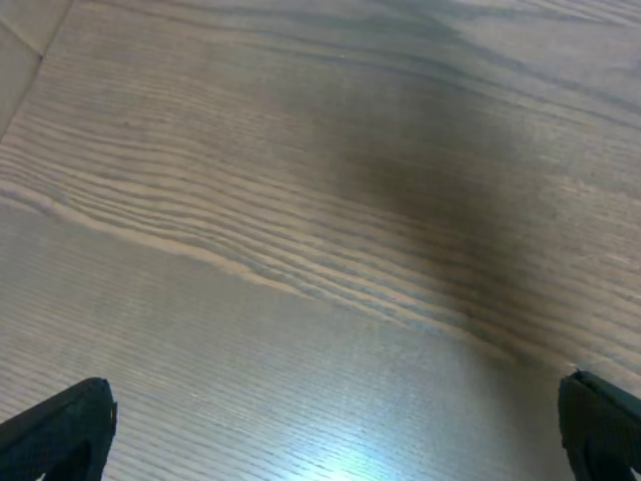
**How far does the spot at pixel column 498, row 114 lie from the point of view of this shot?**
Approx. 13.3 inches.

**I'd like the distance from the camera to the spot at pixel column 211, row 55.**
Approx. 15.2 inches.

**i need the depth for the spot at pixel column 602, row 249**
Approx. 12.0 inches.

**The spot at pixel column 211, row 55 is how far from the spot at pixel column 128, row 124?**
Approx. 3.7 inches.

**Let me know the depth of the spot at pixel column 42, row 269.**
Approx. 14.1 inches.

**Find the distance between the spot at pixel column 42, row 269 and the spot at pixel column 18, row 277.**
Approx. 0.8 inches.

